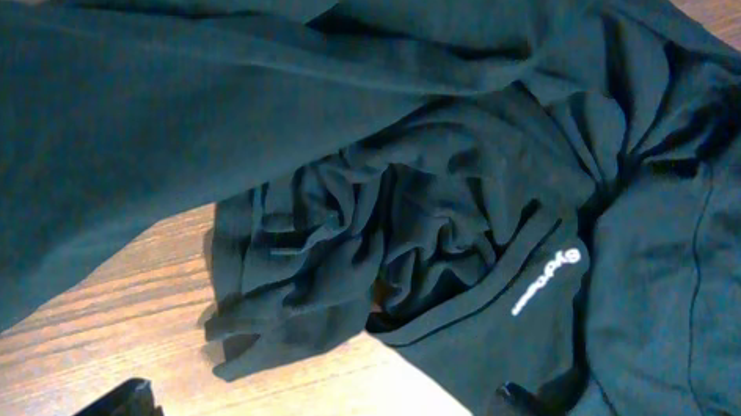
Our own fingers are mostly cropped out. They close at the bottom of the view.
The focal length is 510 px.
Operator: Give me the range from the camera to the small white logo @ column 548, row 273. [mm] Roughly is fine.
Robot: 283 mm
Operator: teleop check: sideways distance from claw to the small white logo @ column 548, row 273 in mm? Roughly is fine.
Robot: Right by 125 mm
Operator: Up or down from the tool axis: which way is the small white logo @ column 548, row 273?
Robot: Down
